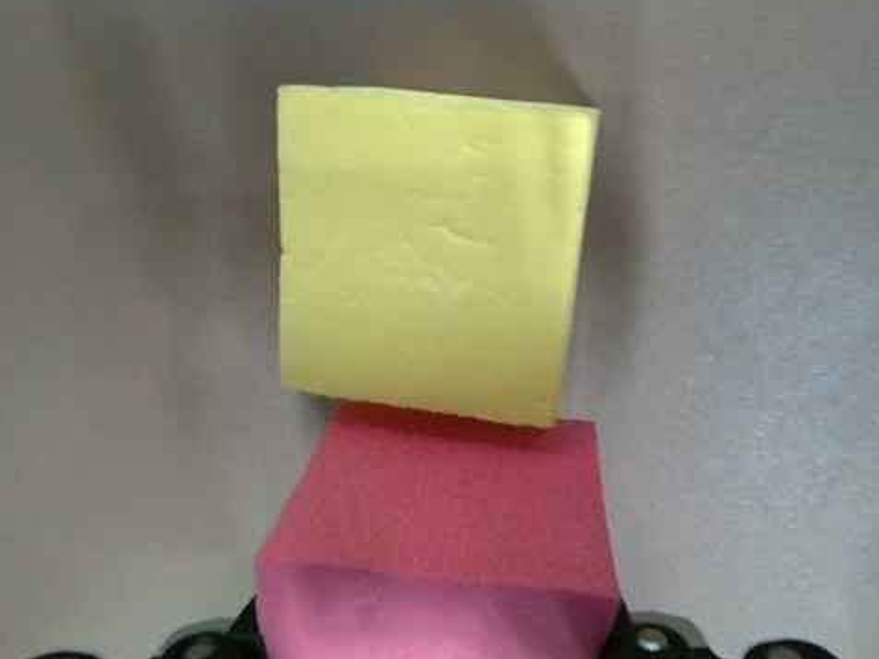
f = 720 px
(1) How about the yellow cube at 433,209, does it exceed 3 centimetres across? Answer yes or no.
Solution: yes
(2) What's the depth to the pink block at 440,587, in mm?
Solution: ~120 millimetres
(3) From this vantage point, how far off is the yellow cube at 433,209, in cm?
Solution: ~13.7 centimetres
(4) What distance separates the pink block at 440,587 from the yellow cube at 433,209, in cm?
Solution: ~6.8 centimetres
